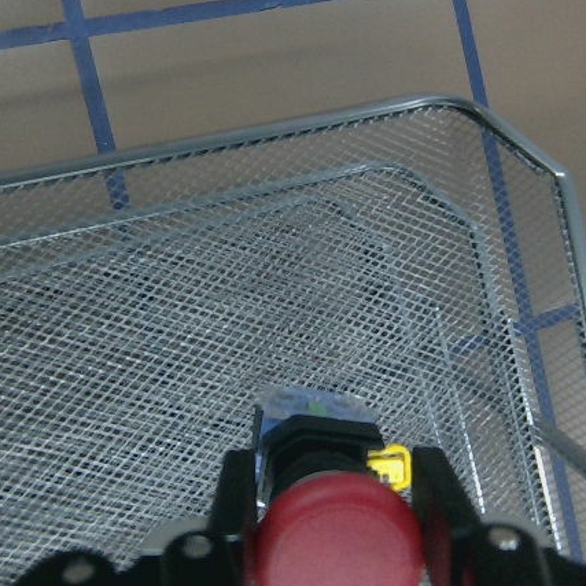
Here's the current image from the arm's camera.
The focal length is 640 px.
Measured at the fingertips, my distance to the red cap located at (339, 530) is 3.3 centimetres.
